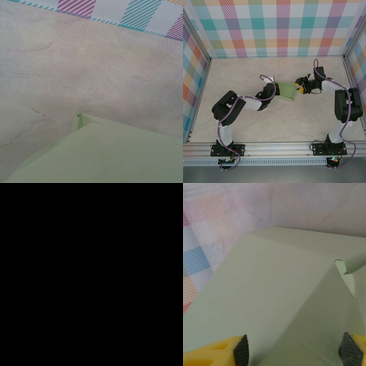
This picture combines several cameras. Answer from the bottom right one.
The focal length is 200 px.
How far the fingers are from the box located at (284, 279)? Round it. 0.04 m
